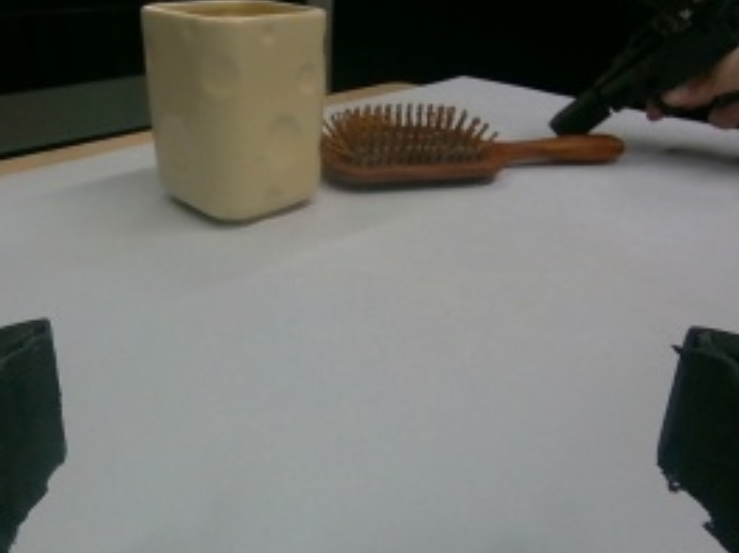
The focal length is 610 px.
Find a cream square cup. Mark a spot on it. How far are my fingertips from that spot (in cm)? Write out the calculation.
Where the fingertips would meet: at (358, 358), depth ≈ 11.2 cm
Cream square cup: at (234, 49), depth ≈ 30.1 cm
Forward = object depth − fingertip depth = 30.1 − 11.2 = 18.9 cm
Right of the fingertips ≈ -4.3 cm
Down from the fingertips ≈ -14.2 cm
Total distance = √(forward² + right² + down²) = √(18.9² + (-4.3)² + (-14.2)²) = 24.0 cm
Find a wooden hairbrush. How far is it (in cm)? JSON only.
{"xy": [389, 144], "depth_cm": 40.5}
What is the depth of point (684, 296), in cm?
29.7
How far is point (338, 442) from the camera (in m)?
0.206
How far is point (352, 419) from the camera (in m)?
0.216
